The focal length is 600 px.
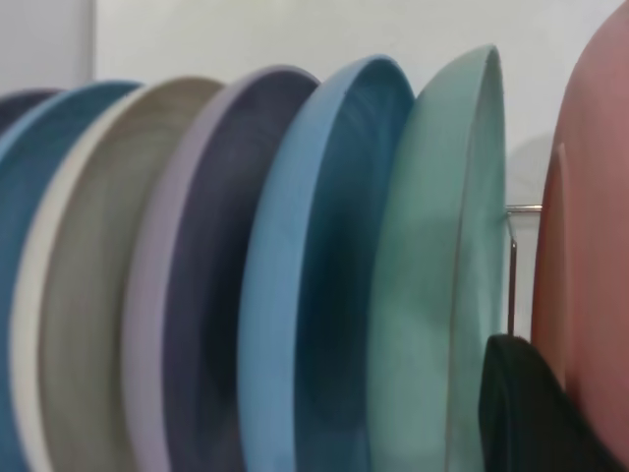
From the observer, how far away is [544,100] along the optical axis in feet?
1.051

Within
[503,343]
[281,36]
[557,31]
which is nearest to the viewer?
[503,343]

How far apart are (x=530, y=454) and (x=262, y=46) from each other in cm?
32.2

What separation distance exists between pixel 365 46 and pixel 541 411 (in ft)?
0.940

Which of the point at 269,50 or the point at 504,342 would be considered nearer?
the point at 504,342

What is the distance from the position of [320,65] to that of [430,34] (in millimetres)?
65

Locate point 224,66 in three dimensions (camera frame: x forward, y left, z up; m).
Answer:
(0.371, 0.059, 0.109)

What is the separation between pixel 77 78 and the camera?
1.315 ft

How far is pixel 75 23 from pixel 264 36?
0.135 metres

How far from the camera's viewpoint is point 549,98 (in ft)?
1.048

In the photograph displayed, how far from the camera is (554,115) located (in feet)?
1.047

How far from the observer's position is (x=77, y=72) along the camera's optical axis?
40.1 cm

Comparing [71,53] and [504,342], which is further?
[71,53]

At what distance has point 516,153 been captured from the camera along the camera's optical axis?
325mm

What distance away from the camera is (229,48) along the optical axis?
370 mm

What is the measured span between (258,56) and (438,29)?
0.350 ft

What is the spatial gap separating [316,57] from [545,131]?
0.444 ft

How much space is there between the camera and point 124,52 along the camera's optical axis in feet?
1.279

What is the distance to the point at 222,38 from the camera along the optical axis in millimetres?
371

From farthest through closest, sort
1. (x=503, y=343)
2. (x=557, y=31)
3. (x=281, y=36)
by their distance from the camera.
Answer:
(x=281, y=36), (x=557, y=31), (x=503, y=343)

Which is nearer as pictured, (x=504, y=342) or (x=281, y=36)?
(x=504, y=342)

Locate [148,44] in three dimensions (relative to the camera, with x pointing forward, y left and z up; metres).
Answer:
(0.384, 0.109, 0.126)

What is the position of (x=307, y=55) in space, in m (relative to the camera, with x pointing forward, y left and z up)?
(0.356, 0.008, 0.111)
